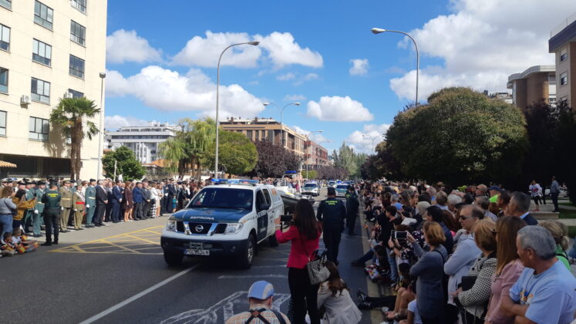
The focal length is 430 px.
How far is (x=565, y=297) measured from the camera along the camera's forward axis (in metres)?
2.80

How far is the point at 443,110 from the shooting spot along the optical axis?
20.6 m

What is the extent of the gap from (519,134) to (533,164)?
9.47 meters

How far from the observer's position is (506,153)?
1905 centimetres

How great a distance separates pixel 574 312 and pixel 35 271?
925cm

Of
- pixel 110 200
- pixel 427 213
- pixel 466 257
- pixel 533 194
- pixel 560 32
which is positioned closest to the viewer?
pixel 466 257

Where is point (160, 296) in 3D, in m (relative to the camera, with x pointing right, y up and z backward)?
(-2.09, -2.20, -6.96)

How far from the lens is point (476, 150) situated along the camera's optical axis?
1877cm

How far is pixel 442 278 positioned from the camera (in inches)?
187

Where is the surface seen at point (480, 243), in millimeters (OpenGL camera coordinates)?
(1787, -754, -3947)

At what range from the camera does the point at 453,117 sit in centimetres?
1973

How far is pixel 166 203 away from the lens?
77.0ft

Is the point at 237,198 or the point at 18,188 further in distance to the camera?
the point at 18,188

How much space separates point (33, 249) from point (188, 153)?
149ft

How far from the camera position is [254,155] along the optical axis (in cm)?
5572

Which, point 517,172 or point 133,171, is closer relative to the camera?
point 517,172

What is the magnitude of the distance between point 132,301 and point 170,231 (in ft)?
7.72

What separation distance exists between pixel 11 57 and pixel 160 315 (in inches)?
1201

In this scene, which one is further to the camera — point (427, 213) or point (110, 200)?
point (110, 200)

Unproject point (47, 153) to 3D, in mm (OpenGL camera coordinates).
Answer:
(-18341, 676, -32469)

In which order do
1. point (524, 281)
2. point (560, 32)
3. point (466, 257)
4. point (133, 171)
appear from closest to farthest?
point (524, 281) → point (466, 257) → point (560, 32) → point (133, 171)

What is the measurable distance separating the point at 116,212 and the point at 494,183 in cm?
2038

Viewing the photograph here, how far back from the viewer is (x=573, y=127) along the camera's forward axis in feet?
71.9
